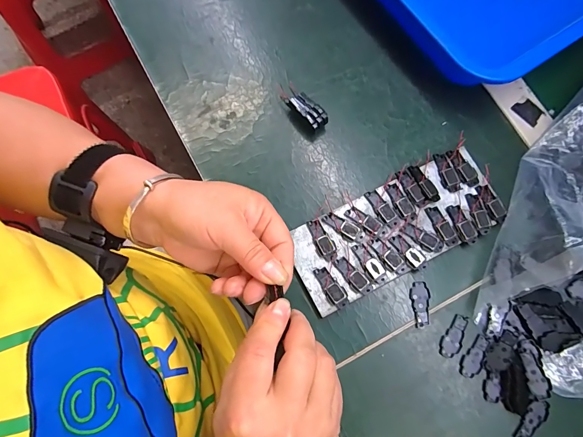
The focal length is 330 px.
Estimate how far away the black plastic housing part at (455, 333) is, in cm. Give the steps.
Opposite edges: (458, 314), (447, 358)
Physical size ~ 3.9 cm
Apparent size = sqrt((458 - 447)**2 + (358 - 314)**2) = 45 px
Distance = focal length * physical size / apparent size = 330 * 3.9 / 45 = 28.6 cm
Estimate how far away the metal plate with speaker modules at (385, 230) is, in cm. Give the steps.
Opposite edges: (297, 275), (488, 178)
Physical size ~ 19.2 cm
Apparent size = sqrt((488 - 297)**2 + (275 - 178)**2) = 214 px
Distance = focal length * physical size / apparent size = 330 * 19.2 / 214 = 29.6 cm
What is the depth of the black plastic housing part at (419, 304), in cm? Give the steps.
Opposite edges: (416, 281), (426, 325)
Physical size ~ 3.9 cm
Apparent size = sqrt((426 - 416)**2 + (325 - 281)**2) = 45 px
Distance = focal length * physical size / apparent size = 330 * 3.9 / 45 = 28.6 cm
